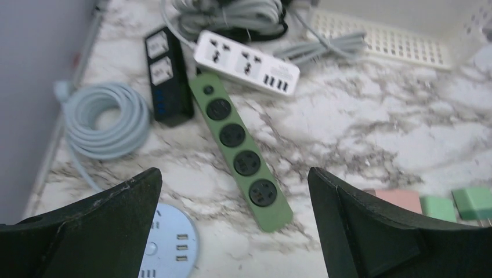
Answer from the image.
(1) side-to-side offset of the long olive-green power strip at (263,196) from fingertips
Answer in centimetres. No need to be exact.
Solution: right by 3
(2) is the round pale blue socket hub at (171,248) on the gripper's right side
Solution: nope
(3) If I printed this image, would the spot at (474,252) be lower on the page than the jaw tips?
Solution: yep
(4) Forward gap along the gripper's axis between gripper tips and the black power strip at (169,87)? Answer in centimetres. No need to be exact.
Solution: 21
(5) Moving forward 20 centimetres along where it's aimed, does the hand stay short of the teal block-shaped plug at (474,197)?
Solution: nope
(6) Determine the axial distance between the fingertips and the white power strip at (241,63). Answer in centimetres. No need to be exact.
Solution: 25
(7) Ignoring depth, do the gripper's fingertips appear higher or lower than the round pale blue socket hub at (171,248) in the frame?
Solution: higher
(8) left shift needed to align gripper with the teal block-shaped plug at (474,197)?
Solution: nope
